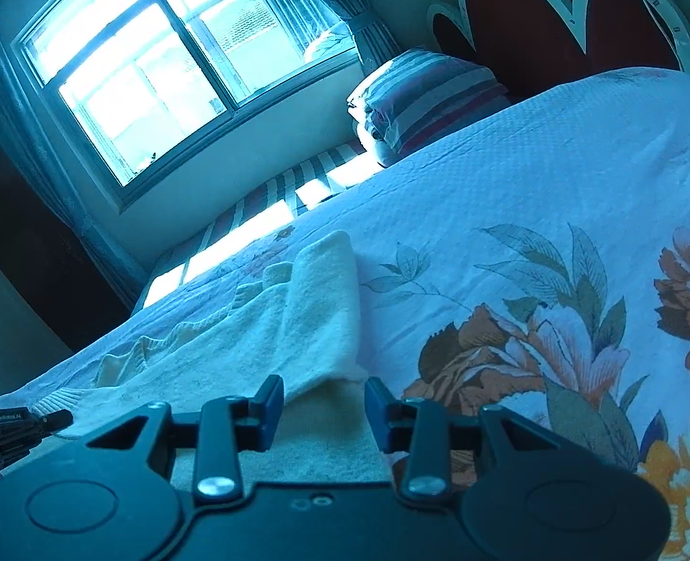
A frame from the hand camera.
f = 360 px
Seen from the camera, of the spot at pixel 391,113 and the spot at pixel 65,101 the further one is the spot at pixel 65,101.
The distance between the lens and the spot at pixel 541,216 is 23.2 cm.
The distance from the camera to the spot at pixel 500,195 is 27.4 cm.
